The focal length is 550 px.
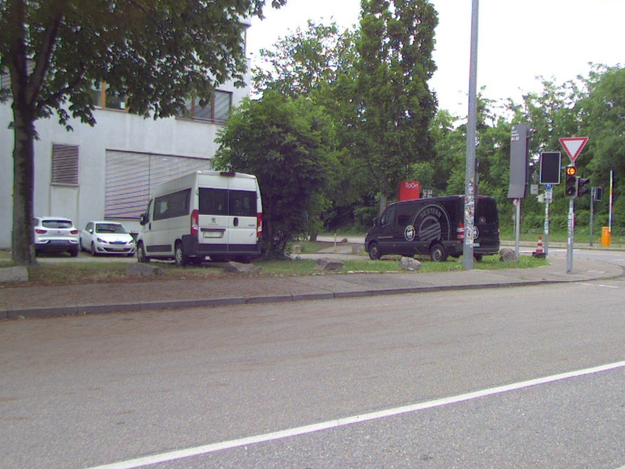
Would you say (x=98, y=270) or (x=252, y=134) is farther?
(x=252, y=134)

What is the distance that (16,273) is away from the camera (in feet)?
35.5

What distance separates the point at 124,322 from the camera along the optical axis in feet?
26.4

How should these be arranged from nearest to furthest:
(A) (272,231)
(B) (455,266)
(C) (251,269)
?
(C) (251,269)
(B) (455,266)
(A) (272,231)

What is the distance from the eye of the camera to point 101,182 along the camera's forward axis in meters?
27.9

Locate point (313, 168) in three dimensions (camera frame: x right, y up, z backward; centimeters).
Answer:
(1, 195, -1716)

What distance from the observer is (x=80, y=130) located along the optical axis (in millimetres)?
27298

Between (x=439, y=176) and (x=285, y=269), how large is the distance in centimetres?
5178

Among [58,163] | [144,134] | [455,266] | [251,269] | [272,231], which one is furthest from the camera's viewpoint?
[144,134]

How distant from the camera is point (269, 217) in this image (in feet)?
61.0

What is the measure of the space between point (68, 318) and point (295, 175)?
435 inches

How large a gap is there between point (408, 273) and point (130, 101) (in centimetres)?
870

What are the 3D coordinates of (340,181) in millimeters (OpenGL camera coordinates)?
(1833, 3406, -37063)

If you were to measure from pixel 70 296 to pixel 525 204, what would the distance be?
48.6 meters

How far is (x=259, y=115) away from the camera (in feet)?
56.5

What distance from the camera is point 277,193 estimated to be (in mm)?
19467

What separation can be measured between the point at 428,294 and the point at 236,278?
4124 mm

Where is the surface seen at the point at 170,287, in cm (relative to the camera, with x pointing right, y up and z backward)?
(-275, -99, -1069)

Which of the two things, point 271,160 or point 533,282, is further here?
point 271,160

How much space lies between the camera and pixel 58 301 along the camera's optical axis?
876 centimetres

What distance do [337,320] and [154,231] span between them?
9.08 m

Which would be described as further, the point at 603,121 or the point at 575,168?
the point at 575,168

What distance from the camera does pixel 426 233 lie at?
66.1 feet
